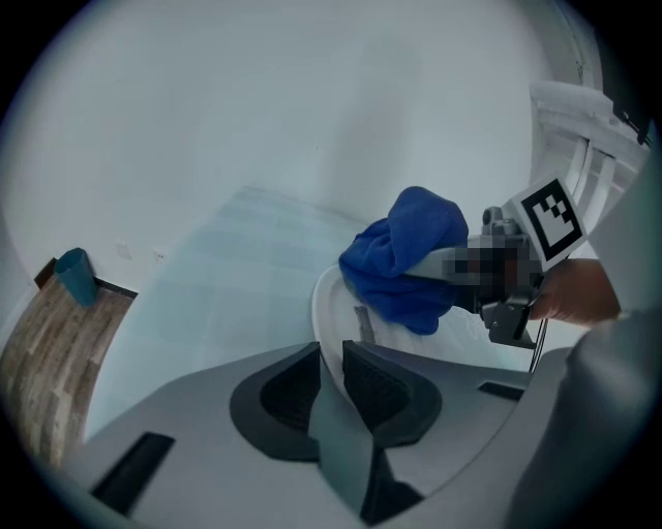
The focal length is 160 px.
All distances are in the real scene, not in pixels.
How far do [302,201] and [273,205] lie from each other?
0.121 metres

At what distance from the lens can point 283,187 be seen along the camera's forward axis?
1.384 feet

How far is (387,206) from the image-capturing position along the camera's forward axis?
0.521 meters

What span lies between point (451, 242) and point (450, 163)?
1.946 ft

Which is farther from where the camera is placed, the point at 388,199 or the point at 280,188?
the point at 388,199

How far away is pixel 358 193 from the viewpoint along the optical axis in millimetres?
477

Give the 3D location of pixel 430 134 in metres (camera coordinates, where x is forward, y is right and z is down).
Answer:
(0.377, 0.332, -0.434)

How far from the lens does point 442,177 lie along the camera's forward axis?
1.570 ft

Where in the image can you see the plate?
(325, 305)

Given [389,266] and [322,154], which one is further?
[322,154]

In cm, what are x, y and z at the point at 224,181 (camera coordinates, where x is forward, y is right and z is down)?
(36.9, -30.7, -24.2)

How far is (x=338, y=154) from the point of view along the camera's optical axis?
1.286 feet

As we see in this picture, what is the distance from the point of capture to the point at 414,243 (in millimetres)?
129

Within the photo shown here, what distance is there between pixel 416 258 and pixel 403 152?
1.576ft

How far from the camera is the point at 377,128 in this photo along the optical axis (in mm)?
358

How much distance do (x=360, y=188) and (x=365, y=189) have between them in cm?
1.9

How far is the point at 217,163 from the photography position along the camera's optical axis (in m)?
0.334

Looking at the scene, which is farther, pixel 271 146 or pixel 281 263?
pixel 271 146
